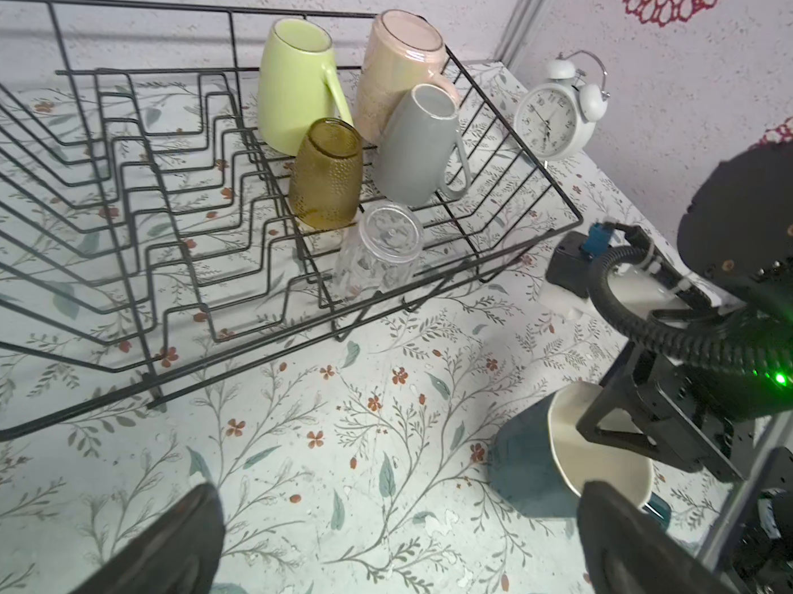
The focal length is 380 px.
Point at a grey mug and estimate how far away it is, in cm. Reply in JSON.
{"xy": [422, 135], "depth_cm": 38.6}
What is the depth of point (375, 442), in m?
0.327
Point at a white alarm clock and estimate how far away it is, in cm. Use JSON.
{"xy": [561, 109], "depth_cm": 55.8}
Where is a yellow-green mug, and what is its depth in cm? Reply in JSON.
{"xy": [300, 93], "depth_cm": 37.5}
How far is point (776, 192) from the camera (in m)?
0.141
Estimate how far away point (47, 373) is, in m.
0.281
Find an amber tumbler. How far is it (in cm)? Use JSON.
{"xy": [327, 178], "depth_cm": 34.7}
